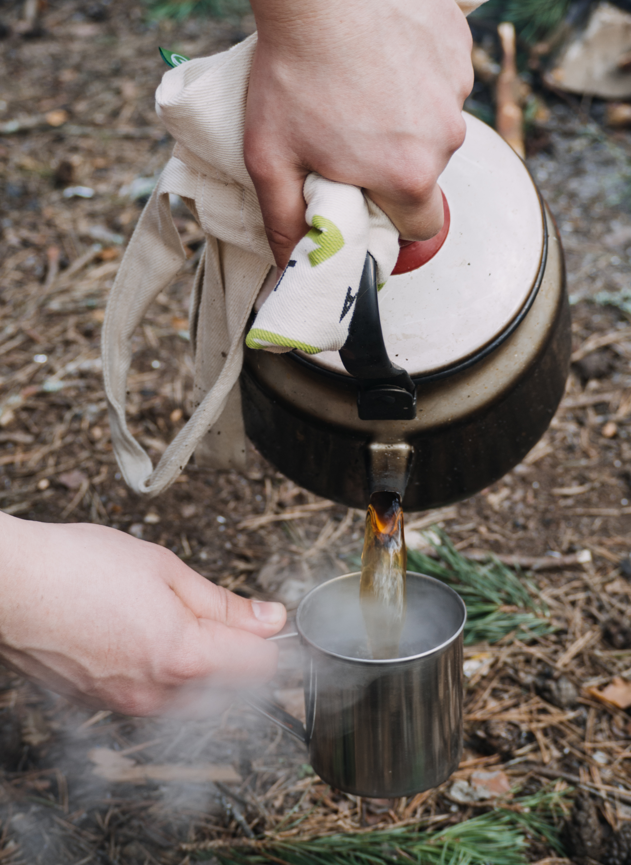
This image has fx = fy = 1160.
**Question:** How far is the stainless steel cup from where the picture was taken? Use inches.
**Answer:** ~20.9 in.

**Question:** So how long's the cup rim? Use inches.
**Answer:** ~3.0 in.

